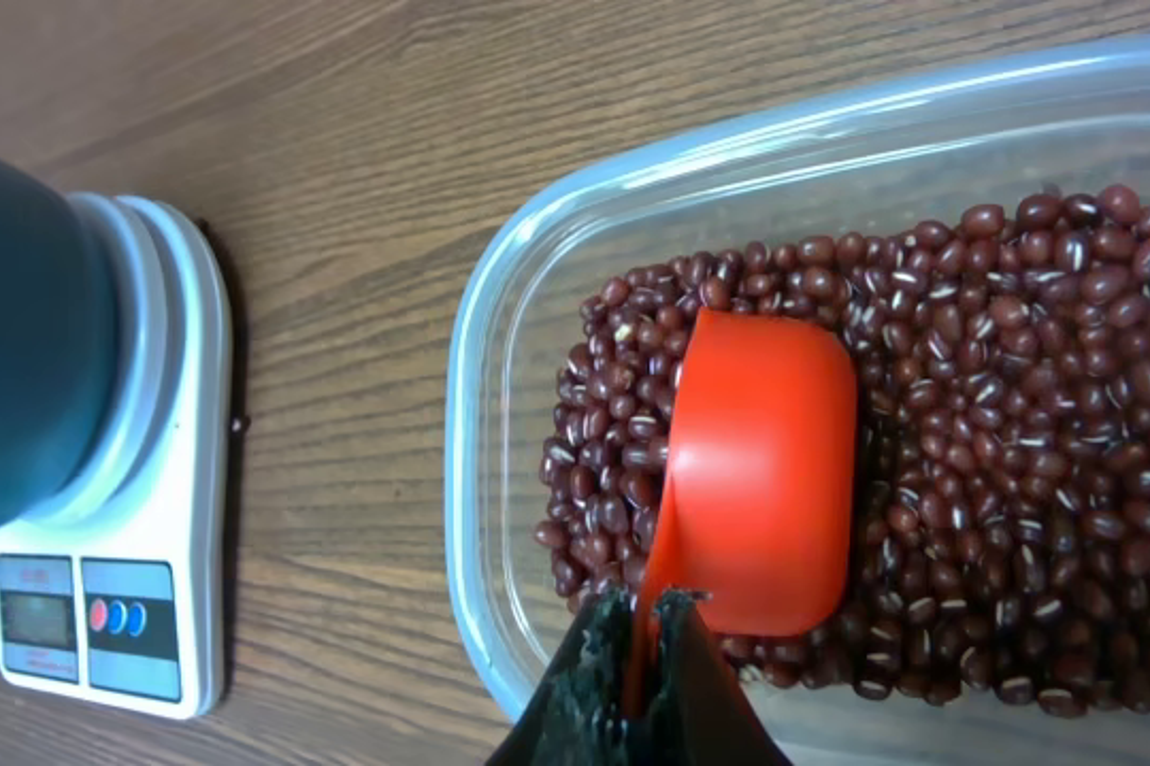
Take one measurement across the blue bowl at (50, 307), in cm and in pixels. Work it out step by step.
True span ~ 11.5 cm
Edges: (48, 190), (48, 496)
Span in pixels = 496 - 190 = 306 px
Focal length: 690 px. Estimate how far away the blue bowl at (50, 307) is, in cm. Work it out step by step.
Distance from the camera = focal length * true span / span in pixels = 690 * 11.5 / 306 = 25.9 cm
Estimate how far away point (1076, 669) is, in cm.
11.8
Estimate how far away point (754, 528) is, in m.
0.11
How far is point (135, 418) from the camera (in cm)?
26.5
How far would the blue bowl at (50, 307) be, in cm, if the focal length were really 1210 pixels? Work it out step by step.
Distance from the camera = focal length * true span / span in pixels = 1210 * 11.5 / 306 = 45.5 cm
